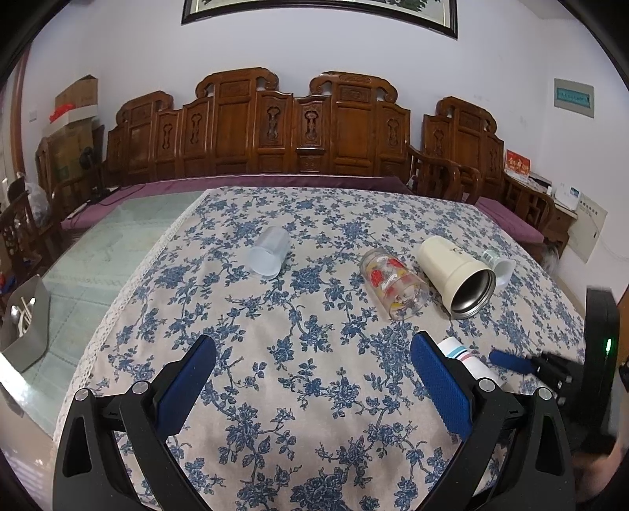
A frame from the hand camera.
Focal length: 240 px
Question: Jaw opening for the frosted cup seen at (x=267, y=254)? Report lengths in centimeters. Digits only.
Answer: 5.2

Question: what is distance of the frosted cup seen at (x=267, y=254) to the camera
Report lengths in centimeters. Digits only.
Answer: 35.8

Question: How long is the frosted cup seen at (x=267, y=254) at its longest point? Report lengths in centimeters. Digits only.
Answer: 8.7

